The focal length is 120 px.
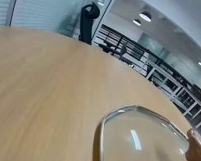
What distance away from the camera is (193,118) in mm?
3527

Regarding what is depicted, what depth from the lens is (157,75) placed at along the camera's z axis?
3.710 metres

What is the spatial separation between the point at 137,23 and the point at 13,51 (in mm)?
4695

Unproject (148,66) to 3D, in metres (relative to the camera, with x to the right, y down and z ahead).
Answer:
(1.392, -0.453, 3.505)

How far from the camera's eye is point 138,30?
171.14 inches

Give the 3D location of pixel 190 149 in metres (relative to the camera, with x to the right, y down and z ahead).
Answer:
(0.136, 0.091, 0.128)

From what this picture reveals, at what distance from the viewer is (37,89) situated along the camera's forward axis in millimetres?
180

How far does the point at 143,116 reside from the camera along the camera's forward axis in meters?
0.254

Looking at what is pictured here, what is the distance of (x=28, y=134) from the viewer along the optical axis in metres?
0.104

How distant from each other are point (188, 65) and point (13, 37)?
553.1 cm

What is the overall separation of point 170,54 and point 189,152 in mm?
5121

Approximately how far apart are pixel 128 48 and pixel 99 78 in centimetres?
379.8

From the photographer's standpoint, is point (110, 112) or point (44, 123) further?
point (110, 112)

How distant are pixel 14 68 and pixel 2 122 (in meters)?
0.137

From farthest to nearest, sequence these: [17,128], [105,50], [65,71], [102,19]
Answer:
[102,19] > [105,50] > [65,71] > [17,128]

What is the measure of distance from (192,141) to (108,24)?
460.2cm

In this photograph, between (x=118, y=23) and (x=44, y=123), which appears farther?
(x=118, y=23)

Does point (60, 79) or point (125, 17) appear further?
point (125, 17)

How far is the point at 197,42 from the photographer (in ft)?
10.150

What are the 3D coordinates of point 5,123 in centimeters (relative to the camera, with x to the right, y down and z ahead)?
(-10.5, 3.9, 10.3)

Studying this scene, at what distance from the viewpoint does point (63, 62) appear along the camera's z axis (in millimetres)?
327

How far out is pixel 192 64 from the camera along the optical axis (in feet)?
13.996

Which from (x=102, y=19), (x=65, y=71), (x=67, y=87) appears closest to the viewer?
(x=67, y=87)
